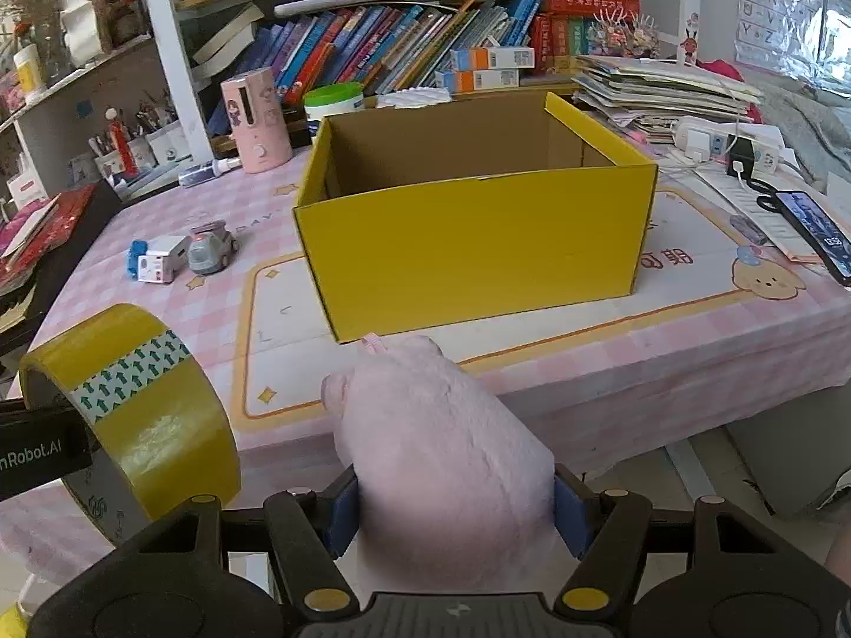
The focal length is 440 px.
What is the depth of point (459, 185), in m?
0.26
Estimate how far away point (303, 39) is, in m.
0.60
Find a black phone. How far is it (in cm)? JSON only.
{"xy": [803, 225], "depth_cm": 39.8}
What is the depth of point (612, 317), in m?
0.34
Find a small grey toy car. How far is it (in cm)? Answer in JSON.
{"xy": [214, 246], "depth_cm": 41.2}
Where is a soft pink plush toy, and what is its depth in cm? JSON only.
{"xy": [457, 480], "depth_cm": 11.5}
